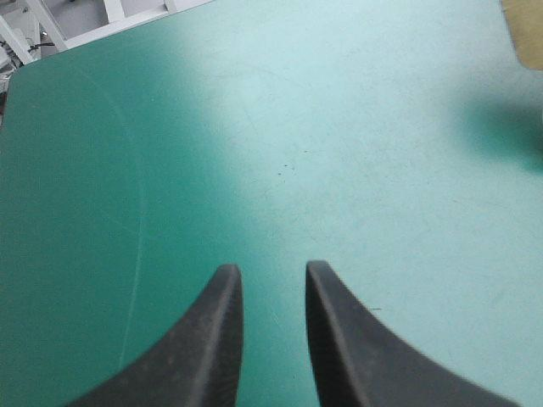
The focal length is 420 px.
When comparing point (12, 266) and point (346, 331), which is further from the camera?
point (12, 266)

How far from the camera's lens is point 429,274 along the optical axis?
14.27 inches

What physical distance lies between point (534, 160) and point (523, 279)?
13.2 cm

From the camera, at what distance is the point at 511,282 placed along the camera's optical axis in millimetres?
346

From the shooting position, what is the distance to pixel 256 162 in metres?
0.478

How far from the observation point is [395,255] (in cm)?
37.8

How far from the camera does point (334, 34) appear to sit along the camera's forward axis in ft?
1.981

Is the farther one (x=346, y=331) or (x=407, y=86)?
(x=407, y=86)

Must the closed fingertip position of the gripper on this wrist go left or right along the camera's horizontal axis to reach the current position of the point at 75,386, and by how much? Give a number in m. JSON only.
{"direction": "left", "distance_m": 0.166}

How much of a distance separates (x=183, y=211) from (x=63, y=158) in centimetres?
20.3

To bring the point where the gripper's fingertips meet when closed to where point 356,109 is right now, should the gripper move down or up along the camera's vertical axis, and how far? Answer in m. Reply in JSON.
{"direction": "up", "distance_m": 0.119}

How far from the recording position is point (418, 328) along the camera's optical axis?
13.27 inches

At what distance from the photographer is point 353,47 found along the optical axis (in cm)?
57.7

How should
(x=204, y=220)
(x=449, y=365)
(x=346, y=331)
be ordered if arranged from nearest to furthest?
(x=346, y=331)
(x=449, y=365)
(x=204, y=220)

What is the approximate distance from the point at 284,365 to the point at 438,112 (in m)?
0.318

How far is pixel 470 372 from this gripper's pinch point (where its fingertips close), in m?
0.265

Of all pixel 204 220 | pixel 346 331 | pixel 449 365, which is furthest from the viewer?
pixel 204 220

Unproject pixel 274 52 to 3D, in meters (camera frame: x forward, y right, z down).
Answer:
(0.604, 0.009, -0.187)

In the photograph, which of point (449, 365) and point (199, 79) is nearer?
point (449, 365)

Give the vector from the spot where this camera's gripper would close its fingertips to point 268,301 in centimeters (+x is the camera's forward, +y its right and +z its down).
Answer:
(25.4, -0.1, 7.4)

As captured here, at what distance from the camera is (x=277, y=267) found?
39.3cm

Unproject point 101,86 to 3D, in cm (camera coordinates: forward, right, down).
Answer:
(63.2, -24.9, -14.4)

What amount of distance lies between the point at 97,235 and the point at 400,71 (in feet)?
1.340

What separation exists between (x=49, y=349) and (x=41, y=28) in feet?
8.670

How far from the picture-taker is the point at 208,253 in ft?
1.364

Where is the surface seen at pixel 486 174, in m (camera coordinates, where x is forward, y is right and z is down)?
(0.413, 0.213, -0.008)

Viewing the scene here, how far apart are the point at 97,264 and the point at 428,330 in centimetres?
31.7
